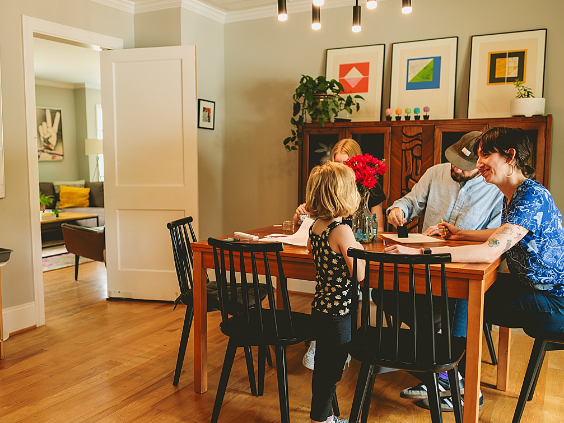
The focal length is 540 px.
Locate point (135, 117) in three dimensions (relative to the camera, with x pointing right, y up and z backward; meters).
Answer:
(-1.26, 0.80, -4.56)

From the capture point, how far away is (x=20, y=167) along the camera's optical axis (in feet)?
12.6

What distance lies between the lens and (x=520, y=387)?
9.85ft

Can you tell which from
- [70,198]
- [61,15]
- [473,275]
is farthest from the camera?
[70,198]

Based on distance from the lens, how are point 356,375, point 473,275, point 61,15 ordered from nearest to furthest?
point 473,275 < point 356,375 < point 61,15

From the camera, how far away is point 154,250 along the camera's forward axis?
4.65 m

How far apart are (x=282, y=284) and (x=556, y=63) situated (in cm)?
302

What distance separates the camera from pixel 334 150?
132 inches

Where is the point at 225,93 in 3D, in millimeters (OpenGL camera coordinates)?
(-555, 1146, -5252)

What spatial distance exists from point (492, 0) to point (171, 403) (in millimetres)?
3723

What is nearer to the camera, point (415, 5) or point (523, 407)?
point (523, 407)

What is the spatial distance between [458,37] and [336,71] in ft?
3.27

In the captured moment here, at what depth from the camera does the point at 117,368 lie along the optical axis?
3133 mm

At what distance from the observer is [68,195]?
28.2 feet

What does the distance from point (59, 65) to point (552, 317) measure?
289 inches

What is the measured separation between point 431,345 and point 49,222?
6.37 m

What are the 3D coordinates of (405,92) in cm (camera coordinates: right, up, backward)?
(100, 97, -451)

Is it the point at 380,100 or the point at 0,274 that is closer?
the point at 0,274

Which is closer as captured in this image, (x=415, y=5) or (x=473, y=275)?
(x=473, y=275)

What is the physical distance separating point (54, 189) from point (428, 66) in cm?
661

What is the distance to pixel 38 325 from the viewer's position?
3.96 m

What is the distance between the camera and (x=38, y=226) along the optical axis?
3979 mm

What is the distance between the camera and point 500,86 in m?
4.24
